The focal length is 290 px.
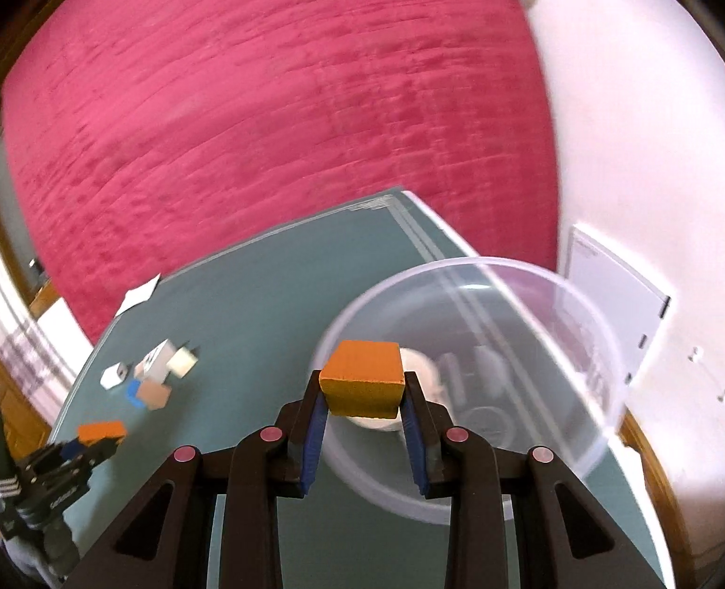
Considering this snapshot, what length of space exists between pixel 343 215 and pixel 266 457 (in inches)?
20.86

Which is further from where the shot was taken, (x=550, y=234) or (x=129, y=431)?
(x=550, y=234)

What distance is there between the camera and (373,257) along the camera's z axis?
0.392m

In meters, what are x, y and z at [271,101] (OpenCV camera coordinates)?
(-0.196, -0.422, 0.511)

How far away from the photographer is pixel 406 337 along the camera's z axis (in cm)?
25.4

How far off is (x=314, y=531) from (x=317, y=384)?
4.78 inches

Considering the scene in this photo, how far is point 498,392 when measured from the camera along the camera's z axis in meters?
0.183

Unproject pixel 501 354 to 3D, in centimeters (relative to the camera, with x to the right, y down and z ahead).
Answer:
(11.1, 4.7, 20.9)

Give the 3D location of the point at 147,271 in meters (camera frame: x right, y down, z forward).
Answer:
(-0.601, -0.070, 0.654)

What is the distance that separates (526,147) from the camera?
0.616 meters

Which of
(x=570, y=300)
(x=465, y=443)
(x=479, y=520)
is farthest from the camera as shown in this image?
(x=570, y=300)

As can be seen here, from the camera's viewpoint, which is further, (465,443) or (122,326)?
(122,326)

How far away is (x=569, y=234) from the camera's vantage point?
2.433 feet

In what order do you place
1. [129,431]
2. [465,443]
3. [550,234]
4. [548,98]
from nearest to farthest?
1. [465,443]
2. [129,431]
3. [548,98]
4. [550,234]

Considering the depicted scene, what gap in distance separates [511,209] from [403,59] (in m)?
0.481

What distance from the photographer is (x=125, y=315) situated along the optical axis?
53.7 centimetres

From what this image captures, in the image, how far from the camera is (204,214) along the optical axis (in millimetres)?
619

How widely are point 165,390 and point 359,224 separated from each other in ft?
1.301

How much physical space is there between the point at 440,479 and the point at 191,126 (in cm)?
74.3

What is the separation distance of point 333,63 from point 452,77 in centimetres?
27.3

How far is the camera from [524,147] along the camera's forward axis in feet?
2.022

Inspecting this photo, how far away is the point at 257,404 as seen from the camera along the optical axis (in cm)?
23.8

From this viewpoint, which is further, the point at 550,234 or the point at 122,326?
the point at 550,234
